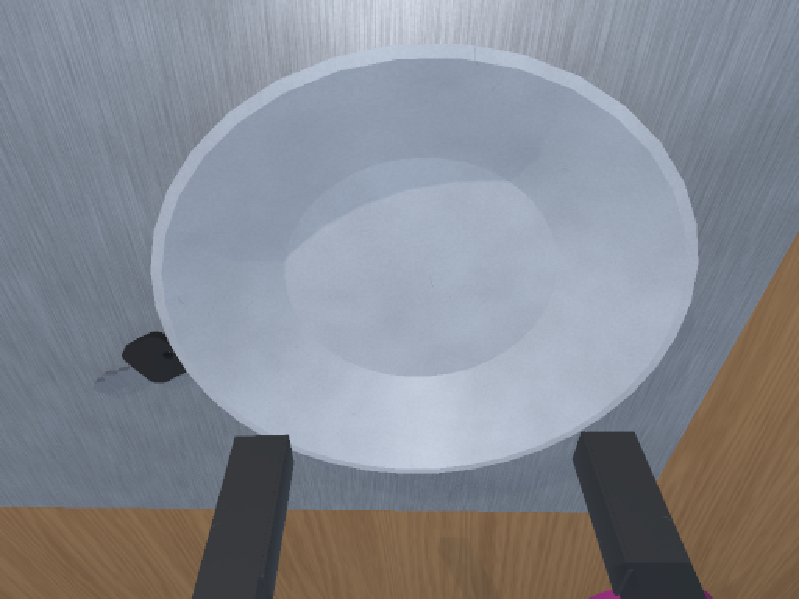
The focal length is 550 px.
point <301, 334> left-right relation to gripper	left
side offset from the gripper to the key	left: 10.2 cm
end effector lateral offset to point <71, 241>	left: 11.2 cm
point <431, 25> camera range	13.6 cm
